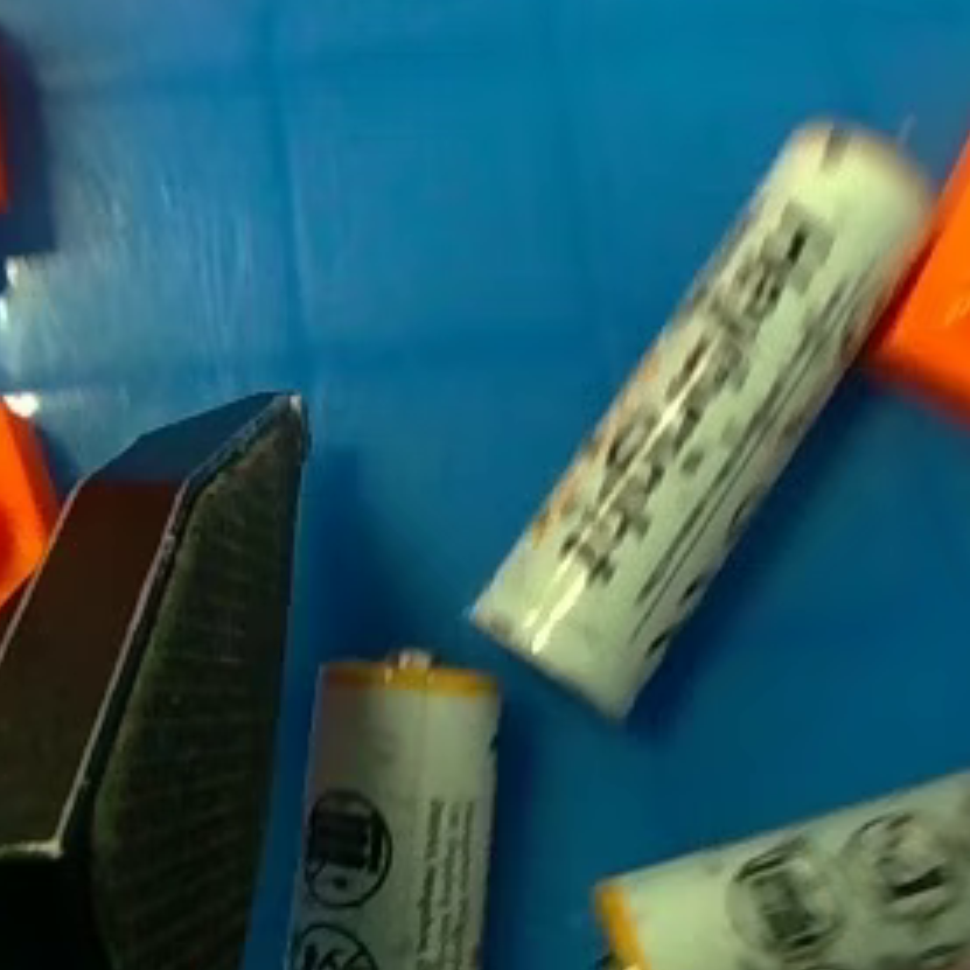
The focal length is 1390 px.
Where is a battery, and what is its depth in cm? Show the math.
Location: (621, 555)
Edge pixels: (544, 669), (895, 149)
Size in the image = √((895 − 544)² + (669 − 149)²) = 627 px
Physical size ≈ 4.9 cm
Distance from the camera = focal length × physical size / size in the image = 1390 × 4.9 / 627 = 10.9 cm
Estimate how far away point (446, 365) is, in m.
0.114
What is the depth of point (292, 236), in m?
0.116
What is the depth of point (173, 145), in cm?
11.8
